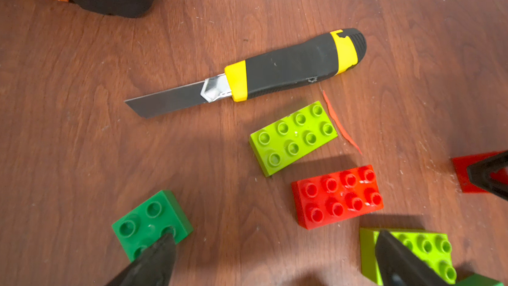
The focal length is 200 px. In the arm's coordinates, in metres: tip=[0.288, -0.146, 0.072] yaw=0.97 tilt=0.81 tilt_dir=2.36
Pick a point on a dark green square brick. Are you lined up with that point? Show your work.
Dark green square brick: at (151, 221)
Going straight down, the gripper lands at: (262, 222)
Gap right in the image ≈ -0.070 m
Gap up in the image ≈ 0.003 m
Image right, in the arm's axes = (cos(yaw), sin(yaw)) = (cos(0.97), sin(0.97)) = (0.565, 0.825)
Image up, in the arm's axes = (-sin(yaw), cos(yaw)) = (-0.825, 0.565)
Move = gap right × image right + gap up × image up = -0.070 × (0.565, 0.825) + 0.003 × (-0.825, 0.565) = (-0.042, -0.056) m
Target = tip + move = (0.288, -0.146) + (-0.042, -0.056) = (0.246, -0.202) m
Distance to move = √((-0.042)² + (-0.056)²) = 0.070 m
Lined up (within 0.02 m)? 0.070 ≥ 0.02, so no
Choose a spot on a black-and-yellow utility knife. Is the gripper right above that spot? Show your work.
Black-and-yellow utility knife: at (293, 70)
Going straight down, the gripper lands at: (262, 222)
Gap right in the image ≈ 0.021 m
Gap up in the image ≈ 0.113 m
Image right, in the arm's axes = (cos(yaw), sin(yaw)) = (cos(0.97), sin(0.97)) = (0.565, 0.825)
Image up, in the arm's axes = (-sin(yaw), cos(yaw)) = (-0.825, 0.565)
Move = gap right × image right + gap up × image up = 0.021 × (0.565, 0.825) + 0.113 × (-0.825, 0.565) = (-0.081, 0.081) m
Target = tip + move = (0.288, -0.146) + (-0.081, 0.081) = (0.207, -0.065) m
Distance to move = √((-0.081)² + 0.081²) = 0.115 m
Lined up (within 0.02 m)? 0.115 ≥ 0.02, so no
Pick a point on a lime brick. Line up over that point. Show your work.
Lime brick: at (428, 250)
Going straight down, the gripper lands at: (262, 222)
Gap right in the image ≈ 0.120 m
Gap up in the image ≈ -0.018 m
Image right, in the arm's axes = (cos(yaw), sin(yaw)) = (cos(0.97), sin(0.97)) = (0.565, 0.825)
Image up, in the arm's axes = (-sin(yaw), cos(yaw)) = (-0.825, 0.565)
Move = gap right × image right + gap up × image up = 0.120 × (0.565, 0.825) + (-0.018) × (-0.825, 0.565) = (0.083, 0.089) m
Target = tip + move = (0.288, -0.146) + (0.083, 0.089) = (0.371, -0.057) m
Distance to move = √(0.083² + 0.089²) = 0.122 m
Lined up already (within 0.02 m)? 0.122 ≥ 0.02, so no
